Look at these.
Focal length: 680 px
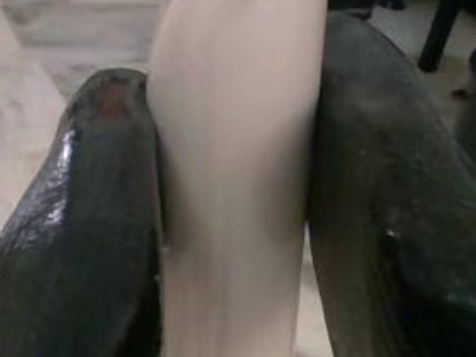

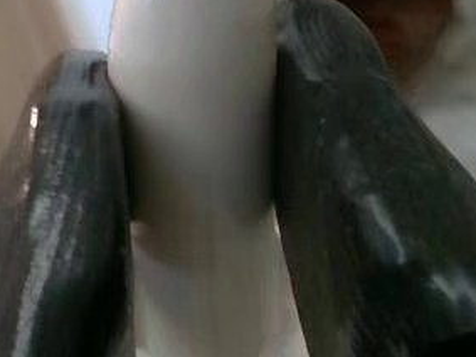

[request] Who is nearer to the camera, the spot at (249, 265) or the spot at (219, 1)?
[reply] The spot at (219, 1)
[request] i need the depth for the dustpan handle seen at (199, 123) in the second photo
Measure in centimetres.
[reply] 7.9 centimetres
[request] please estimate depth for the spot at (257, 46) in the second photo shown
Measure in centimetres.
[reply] 7.8 centimetres
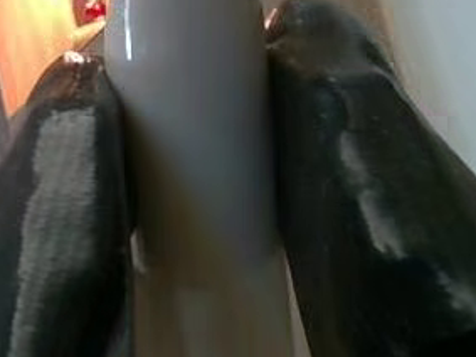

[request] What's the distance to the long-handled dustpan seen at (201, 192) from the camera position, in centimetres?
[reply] 8.4 centimetres
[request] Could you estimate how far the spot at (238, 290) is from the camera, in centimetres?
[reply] 9.0 centimetres
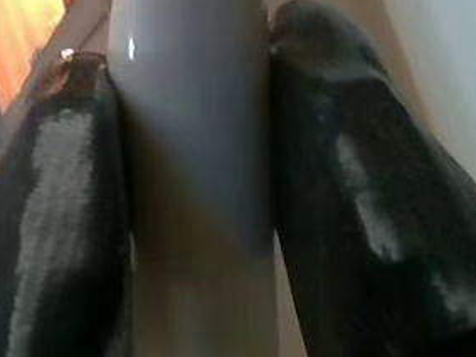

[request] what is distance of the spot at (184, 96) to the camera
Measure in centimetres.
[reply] 7.9 centimetres
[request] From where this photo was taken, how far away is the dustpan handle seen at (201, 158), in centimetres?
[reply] 8.2 centimetres
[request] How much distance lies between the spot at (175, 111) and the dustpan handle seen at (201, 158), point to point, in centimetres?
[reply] 0.7 centimetres
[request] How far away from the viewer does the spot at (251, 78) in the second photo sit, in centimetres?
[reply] 7.9 centimetres
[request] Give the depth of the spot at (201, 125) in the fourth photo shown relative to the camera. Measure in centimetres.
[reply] 8.1 centimetres
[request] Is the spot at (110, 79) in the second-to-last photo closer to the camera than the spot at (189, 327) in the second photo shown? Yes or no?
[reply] Yes
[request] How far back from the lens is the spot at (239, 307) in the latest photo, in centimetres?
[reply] 9.3 centimetres
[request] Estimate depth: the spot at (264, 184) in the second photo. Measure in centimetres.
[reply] 8.8 centimetres
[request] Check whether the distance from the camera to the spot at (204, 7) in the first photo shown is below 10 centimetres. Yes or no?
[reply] Yes
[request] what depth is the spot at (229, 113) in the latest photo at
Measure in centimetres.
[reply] 8.1 centimetres
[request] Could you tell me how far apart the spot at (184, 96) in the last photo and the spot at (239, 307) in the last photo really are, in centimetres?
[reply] 3.0 centimetres
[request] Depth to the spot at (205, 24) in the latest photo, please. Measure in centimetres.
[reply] 7.7 centimetres
